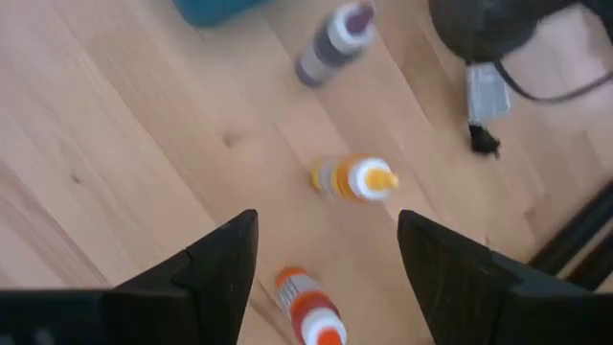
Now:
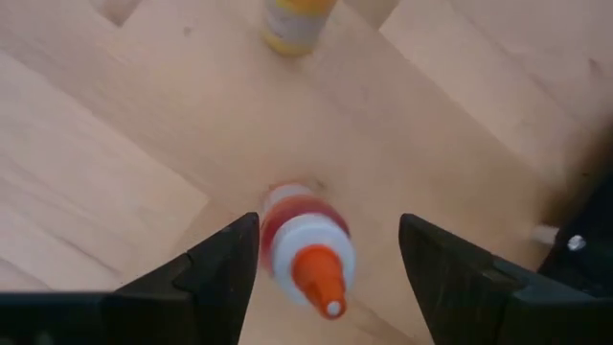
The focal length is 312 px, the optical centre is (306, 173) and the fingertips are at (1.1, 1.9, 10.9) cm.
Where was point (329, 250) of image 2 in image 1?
[333, 331]
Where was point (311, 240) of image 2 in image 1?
[322, 322]
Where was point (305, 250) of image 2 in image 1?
[321, 333]
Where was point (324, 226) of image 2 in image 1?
[326, 311]
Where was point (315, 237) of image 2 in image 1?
[323, 319]
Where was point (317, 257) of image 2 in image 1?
[328, 337]
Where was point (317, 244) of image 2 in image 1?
[326, 327]
